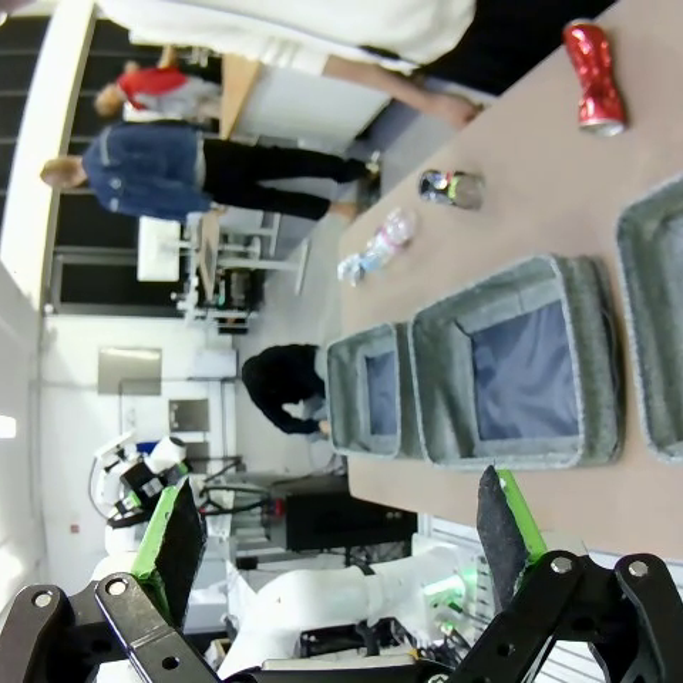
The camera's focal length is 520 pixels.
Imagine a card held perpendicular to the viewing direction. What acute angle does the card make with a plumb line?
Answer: 23°
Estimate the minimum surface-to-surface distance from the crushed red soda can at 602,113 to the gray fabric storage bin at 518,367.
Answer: 13 centimeters
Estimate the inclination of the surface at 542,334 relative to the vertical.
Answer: 89°
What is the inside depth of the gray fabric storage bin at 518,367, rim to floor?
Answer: 8 centimeters
